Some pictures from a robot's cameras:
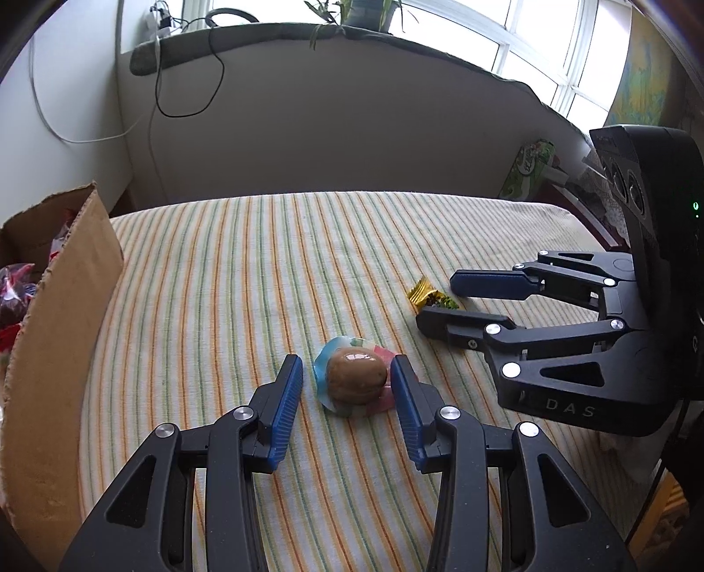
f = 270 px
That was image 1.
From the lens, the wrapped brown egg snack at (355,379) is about 11 cm away.
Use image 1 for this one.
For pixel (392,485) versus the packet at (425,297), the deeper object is the packet at (425,297).
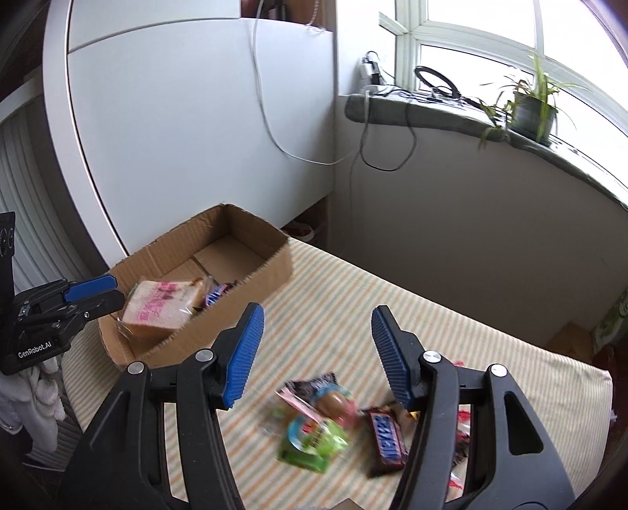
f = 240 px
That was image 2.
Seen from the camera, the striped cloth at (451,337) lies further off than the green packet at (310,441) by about 9 cm.
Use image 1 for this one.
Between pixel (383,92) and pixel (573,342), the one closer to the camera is pixel (573,342).
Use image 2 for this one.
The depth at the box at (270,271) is 28 cm.
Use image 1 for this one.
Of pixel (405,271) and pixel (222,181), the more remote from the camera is pixel (222,181).
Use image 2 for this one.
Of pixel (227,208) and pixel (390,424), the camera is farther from pixel (227,208).
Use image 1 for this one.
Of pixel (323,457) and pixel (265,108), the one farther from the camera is pixel (265,108).
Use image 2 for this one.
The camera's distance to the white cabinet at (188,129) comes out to 33 cm.
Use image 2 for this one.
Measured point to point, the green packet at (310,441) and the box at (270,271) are 19 cm apart.
